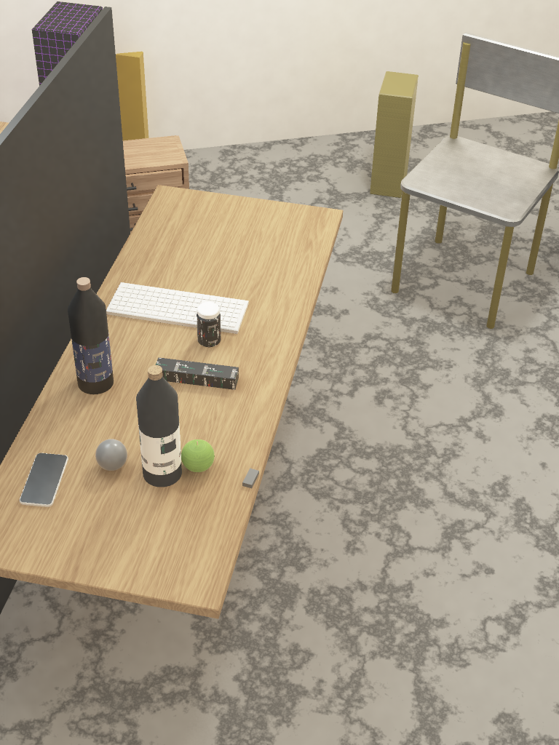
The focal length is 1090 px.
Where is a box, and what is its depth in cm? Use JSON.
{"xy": [199, 373], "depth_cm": 265.5}
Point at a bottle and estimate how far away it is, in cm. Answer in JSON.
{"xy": [90, 340], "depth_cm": 253.1}
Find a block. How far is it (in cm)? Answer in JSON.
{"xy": [250, 478], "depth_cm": 243.4}
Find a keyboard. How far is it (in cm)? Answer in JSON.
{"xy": [173, 306], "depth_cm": 288.1}
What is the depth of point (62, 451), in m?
2.50
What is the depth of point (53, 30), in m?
3.71
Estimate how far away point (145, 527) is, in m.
2.33
